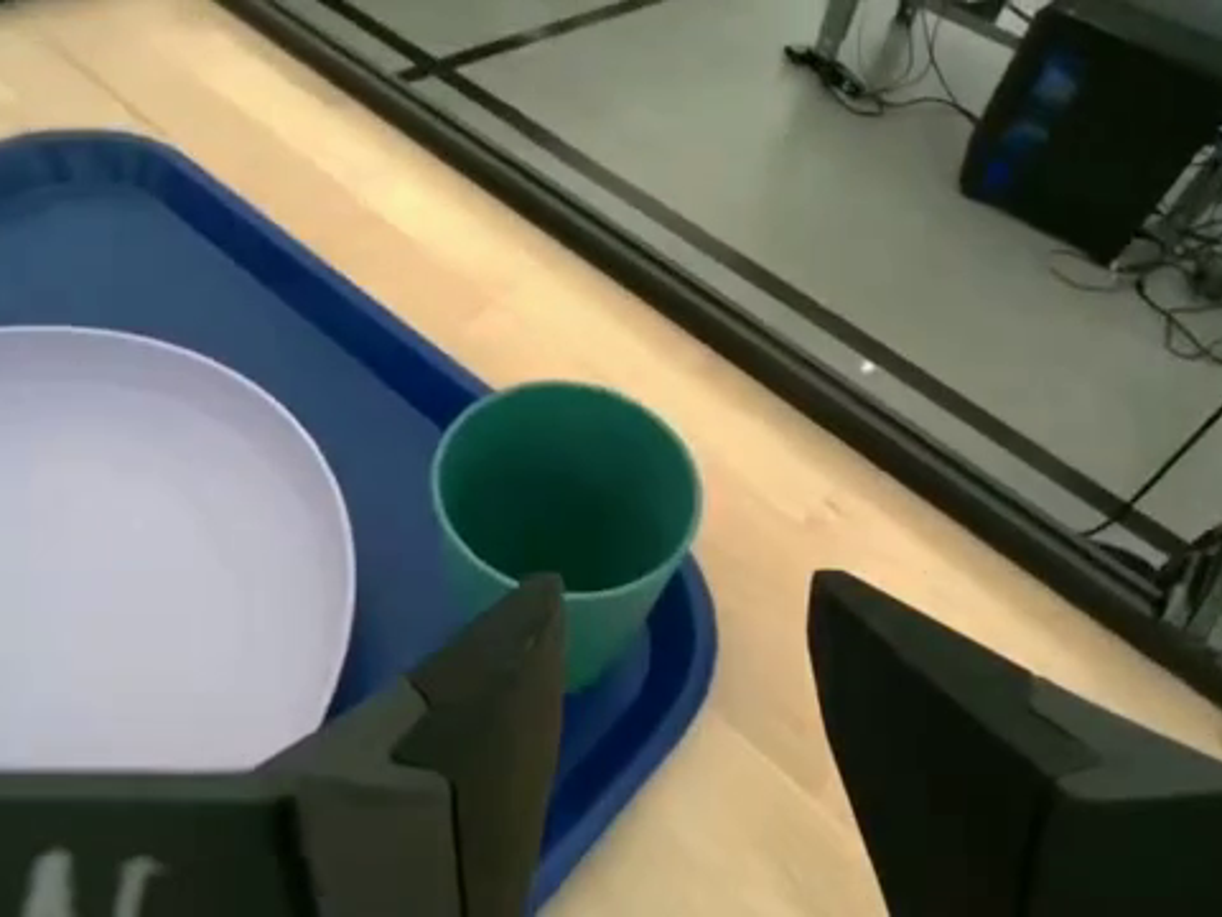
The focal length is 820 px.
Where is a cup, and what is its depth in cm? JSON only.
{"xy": [566, 518], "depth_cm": 29.5}
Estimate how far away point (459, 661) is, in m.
0.077
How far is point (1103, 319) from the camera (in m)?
1.985
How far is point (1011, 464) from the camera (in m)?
1.631
